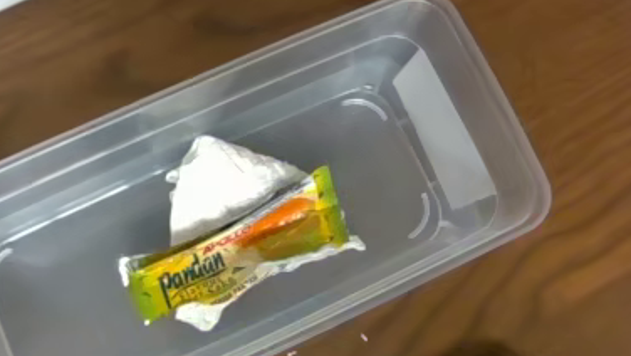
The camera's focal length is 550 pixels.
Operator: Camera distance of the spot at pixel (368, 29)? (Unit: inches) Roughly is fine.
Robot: 13 inches
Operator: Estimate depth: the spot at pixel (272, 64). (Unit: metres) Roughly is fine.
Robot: 0.33 metres
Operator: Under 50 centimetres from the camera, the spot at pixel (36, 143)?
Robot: yes
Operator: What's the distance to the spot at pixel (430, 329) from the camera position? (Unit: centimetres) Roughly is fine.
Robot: 36 centimetres
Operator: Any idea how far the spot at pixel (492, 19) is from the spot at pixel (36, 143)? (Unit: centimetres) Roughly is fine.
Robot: 33 centimetres
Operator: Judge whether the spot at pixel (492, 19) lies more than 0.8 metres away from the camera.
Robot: no
